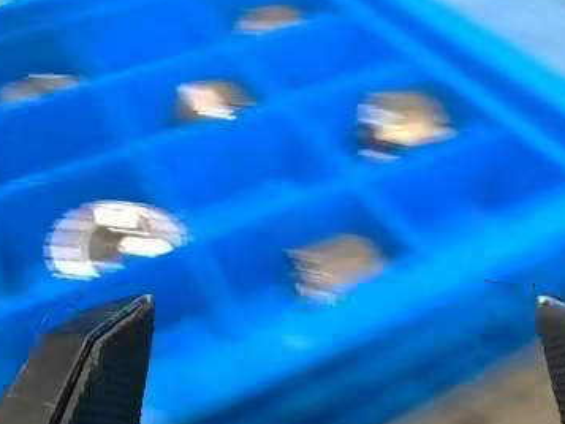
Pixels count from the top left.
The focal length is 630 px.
Q1. How far back from the lens is the spot at [84, 154]?
[A] 47.4 centimeters
[B] 23.5 centimeters
[C] 11.7 centimeters
A1. B

Q2. Quick one: the spot at [70, 75] or the spot at [271, 223], which is farther out from the camera?
[A] the spot at [70, 75]
[B] the spot at [271, 223]
A2. A

Q3. Order the spot at [527, 89] and the spot at [318, 97] by distance to the camera: which is closest?
[A] the spot at [527, 89]
[B] the spot at [318, 97]
A3. A

Q4. Can you tell how far the spot at [380, 176] is from the camera?
[A] 5.8 centimeters
[B] 35.2 centimeters
[C] 19.3 centimeters
[D] 10.6 centimeters
A4. C

Q5. Where along the depth axis is the spot at [322, 152], counting from the camera?
[A] 39.9 centimeters
[B] 21.2 centimeters
[C] 75.1 centimeters
A5. B

